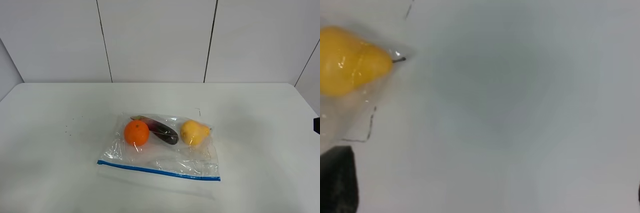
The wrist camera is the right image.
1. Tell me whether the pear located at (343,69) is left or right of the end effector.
Left
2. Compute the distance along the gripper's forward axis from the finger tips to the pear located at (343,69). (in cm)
28.8 centimeters
